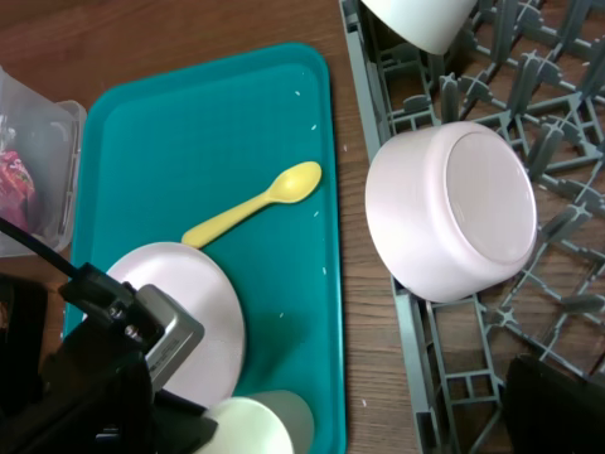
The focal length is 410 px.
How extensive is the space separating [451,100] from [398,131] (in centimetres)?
8.2

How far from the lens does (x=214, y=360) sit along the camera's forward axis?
1.252 ft

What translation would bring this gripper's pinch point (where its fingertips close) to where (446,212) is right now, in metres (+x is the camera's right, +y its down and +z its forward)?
(0.072, -0.042, 0.121)

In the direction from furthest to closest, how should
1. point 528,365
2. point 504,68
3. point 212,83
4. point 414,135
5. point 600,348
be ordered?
point 212,83, point 504,68, point 600,348, point 414,135, point 528,365

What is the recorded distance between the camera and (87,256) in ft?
1.525

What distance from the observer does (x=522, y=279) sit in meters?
0.299

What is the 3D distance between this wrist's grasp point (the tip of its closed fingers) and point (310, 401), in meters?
0.277

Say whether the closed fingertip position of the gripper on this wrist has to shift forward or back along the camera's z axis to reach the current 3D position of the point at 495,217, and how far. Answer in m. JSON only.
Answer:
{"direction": "forward", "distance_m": 0.135}

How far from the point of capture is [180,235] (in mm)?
429

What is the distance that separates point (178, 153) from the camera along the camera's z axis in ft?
1.484

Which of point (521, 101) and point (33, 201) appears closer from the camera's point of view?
point (521, 101)

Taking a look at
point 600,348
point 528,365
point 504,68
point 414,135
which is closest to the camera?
point 528,365

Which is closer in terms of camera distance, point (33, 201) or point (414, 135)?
point (414, 135)

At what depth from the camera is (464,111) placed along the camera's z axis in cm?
33.5

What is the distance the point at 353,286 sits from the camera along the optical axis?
356 millimetres

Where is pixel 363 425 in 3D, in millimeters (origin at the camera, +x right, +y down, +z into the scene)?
(50, 162, 331)

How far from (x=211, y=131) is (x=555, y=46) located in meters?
0.332

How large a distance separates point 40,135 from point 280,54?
285mm

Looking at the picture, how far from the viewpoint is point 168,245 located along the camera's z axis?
411mm

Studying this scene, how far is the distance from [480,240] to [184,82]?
1.233ft

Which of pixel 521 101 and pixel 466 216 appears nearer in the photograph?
pixel 466 216

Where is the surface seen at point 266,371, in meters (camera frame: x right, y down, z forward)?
(-0.031, 0.128, 0.366)

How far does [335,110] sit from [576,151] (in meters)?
0.210

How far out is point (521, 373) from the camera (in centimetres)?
8.5

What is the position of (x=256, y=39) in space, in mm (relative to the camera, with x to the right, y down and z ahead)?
(-50, -206, 450)

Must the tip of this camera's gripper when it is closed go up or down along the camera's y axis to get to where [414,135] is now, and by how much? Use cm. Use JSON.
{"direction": "up", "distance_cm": 9.1}

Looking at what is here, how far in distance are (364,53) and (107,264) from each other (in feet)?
1.135
